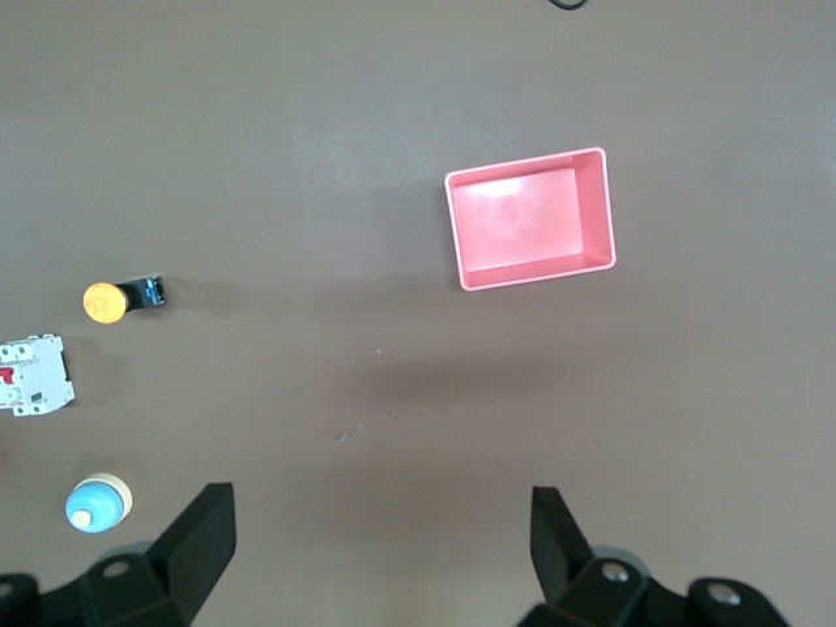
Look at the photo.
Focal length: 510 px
### How wide does the hand have to open to take the yellow button, in inches?
1.5 in or so.

### Find the distance between the yellow button and the camera. Answer in inches.
The camera is 18.4 in from the yellow button.

